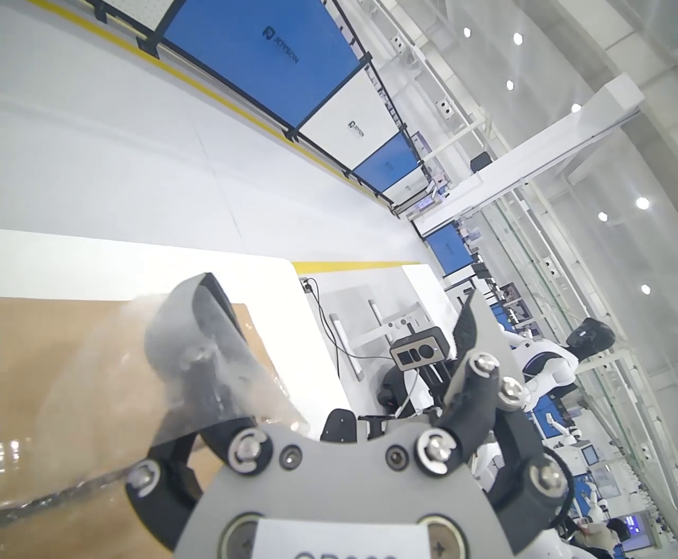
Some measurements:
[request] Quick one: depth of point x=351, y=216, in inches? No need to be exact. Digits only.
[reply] 131
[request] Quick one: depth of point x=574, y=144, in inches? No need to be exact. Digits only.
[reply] 200
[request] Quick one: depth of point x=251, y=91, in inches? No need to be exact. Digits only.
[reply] 85
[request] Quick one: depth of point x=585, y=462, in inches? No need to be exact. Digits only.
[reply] 158
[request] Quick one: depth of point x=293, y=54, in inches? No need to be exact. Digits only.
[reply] 79
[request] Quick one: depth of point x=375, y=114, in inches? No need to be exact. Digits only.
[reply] 119
